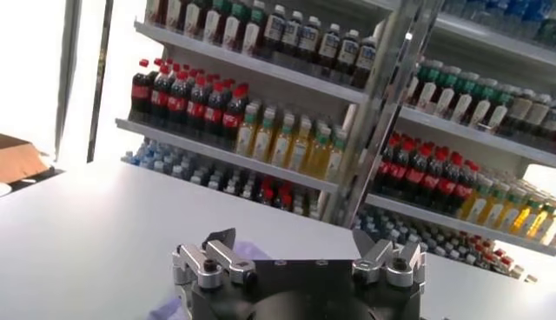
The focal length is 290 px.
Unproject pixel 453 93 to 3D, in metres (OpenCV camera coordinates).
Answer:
(0.658, -0.266, 1.068)

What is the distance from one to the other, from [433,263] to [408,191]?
0.621m

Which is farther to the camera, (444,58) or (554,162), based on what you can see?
(444,58)

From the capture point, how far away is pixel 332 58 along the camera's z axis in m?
1.059

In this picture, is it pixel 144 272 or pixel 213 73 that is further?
pixel 213 73

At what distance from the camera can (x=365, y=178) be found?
3.291 feet

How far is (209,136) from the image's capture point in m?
1.104

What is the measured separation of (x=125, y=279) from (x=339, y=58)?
0.988m

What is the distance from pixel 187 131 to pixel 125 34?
791 millimetres

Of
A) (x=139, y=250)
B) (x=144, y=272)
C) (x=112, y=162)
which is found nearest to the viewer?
(x=144, y=272)

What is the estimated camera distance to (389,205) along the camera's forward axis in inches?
44.29

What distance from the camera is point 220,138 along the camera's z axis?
1108 millimetres

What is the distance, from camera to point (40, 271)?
29.5 cm

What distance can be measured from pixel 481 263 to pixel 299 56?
1.132 metres

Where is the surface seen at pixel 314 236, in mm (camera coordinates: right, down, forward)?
(69, 132, 531)

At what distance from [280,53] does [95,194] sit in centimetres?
81.3

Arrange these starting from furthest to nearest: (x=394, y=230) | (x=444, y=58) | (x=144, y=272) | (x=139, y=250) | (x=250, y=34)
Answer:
(x=444, y=58) > (x=394, y=230) > (x=250, y=34) > (x=139, y=250) > (x=144, y=272)

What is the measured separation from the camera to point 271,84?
4.514 ft

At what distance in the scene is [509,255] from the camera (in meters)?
1.419

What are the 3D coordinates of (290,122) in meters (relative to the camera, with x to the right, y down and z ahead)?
(0.049, -0.161, 1.090)

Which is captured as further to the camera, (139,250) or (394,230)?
(394,230)

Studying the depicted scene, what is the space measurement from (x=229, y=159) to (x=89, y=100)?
3.869ft

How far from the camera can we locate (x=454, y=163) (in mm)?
1123
